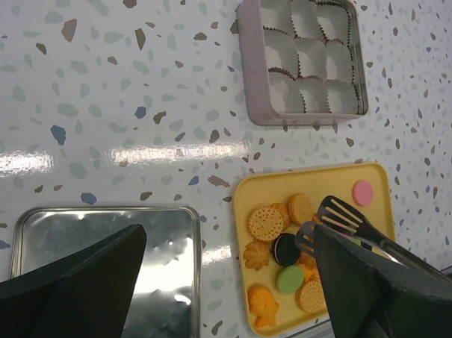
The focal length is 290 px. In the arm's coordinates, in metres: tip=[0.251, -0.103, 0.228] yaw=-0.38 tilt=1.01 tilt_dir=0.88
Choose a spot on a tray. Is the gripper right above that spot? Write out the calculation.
Tray: at (259, 190)
Where the gripper would land: (154, 217)
Gap right in the image ≈ 0.142 m
Gap up in the image ≈ 0.035 m
Image right, in the arm's axes = (cos(yaw), sin(yaw)) = (cos(-0.38), sin(-0.38)) = (0.929, -0.371)
Image up, in the arm's axes = (-sin(yaw), cos(yaw)) = (0.371, 0.929)
Move = gap right × image right + gap up × image up = 0.142 × (0.929, -0.371) + 0.035 × (0.371, 0.929) = (0.145, -0.020) m
New position = tip + move = (0.251, -0.103) + (0.145, -0.020) = (0.396, -0.123) m
Distance to move = √(0.145² + (-0.020)²) = 0.146 m
Lined up (within 0.02 m)? 0.146 ≥ 0.02, so no
